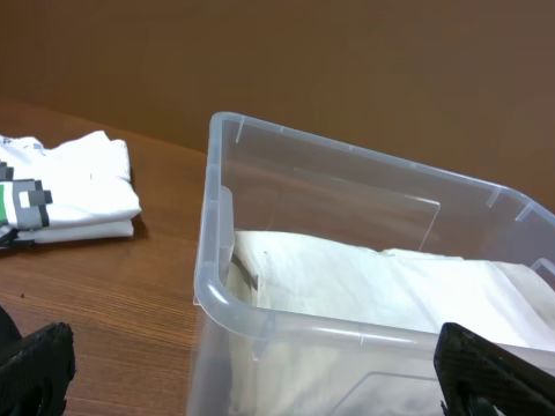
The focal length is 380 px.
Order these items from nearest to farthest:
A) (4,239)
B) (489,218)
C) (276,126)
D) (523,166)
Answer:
(4,239) → (276,126) → (489,218) → (523,166)

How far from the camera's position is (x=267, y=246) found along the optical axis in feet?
1.05

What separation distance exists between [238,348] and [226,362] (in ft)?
0.05

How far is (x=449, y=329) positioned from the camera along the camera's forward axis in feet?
0.30

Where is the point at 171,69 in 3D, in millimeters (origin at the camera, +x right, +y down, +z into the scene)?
(-155, -201, 539)

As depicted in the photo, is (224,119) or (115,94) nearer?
(224,119)

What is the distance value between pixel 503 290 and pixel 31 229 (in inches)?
17.72

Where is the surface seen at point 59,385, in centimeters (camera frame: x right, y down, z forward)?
(-5.2, 4.2, 8.6)

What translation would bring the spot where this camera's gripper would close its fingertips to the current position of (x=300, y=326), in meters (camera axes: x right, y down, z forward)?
(0.015, 0.017, 0.066)

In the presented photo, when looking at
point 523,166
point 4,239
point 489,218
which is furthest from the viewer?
point 523,166

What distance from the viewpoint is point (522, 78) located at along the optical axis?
55.1 centimetres

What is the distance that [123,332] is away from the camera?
0.28 m

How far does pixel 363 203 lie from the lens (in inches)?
16.66

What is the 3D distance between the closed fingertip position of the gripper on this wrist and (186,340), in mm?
217

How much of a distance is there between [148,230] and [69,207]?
0.08 meters

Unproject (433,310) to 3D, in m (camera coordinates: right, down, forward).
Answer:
(0.139, 0.092, 0.343)

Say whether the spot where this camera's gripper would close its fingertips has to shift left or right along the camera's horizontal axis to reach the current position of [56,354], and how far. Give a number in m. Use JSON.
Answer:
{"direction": "left", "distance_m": 0.046}

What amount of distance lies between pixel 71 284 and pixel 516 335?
1.272 ft

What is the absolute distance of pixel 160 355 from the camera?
0.27 meters

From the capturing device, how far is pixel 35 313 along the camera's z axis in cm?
26.6

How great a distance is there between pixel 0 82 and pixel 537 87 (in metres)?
0.80

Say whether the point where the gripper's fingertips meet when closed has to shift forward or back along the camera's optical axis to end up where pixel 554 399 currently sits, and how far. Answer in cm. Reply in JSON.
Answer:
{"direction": "back", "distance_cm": 3.3}

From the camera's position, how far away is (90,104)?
563mm

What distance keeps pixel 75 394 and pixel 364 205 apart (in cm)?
32.1

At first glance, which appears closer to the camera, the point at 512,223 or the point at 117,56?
the point at 512,223

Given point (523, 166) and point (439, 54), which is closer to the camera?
point (439, 54)

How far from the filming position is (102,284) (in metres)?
0.31
